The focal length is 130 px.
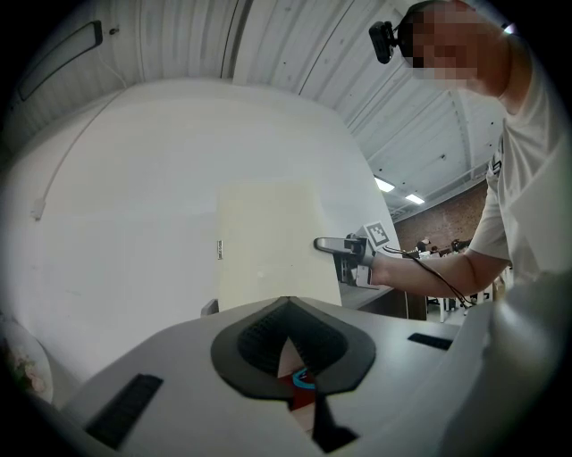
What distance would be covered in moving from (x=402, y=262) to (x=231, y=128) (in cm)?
82.2

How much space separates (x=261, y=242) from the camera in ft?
0.883

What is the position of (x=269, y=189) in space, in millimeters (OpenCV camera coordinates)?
(-40, -90, 311)

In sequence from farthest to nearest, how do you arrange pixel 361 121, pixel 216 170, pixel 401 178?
pixel 401 178 > pixel 361 121 > pixel 216 170

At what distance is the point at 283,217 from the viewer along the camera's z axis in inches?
11.58

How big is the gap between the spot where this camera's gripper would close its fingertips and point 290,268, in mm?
157

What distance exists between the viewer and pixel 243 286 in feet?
0.784

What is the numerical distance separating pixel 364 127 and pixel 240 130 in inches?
66.65

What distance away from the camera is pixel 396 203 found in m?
3.489

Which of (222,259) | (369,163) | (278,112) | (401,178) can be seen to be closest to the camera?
(222,259)

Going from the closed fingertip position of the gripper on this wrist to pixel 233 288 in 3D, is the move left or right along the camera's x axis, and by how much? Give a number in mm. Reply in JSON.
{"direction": "left", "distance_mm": 108}

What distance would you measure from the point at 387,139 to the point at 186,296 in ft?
8.561

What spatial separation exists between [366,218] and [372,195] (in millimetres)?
208

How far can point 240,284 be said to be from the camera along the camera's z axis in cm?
23.9

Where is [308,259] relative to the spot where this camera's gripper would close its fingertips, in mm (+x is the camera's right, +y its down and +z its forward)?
(39, 13, 166)

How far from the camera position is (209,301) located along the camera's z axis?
0.296 m

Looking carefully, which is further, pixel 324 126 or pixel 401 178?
pixel 401 178

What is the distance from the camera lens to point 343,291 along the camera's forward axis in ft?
1.426

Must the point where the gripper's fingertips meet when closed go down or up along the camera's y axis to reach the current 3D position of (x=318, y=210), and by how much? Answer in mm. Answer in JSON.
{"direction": "up", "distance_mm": 96}

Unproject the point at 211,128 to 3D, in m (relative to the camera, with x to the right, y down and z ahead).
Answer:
(-0.341, -0.449, 0.485)

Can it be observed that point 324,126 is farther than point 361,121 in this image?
No

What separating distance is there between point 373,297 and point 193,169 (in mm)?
708

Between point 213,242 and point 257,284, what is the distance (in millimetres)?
200

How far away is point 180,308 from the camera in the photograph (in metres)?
0.266

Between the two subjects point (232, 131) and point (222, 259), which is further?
point (232, 131)

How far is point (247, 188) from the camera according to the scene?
30.2 cm

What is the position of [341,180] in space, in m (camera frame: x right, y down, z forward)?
(0.291, -0.247, 0.659)
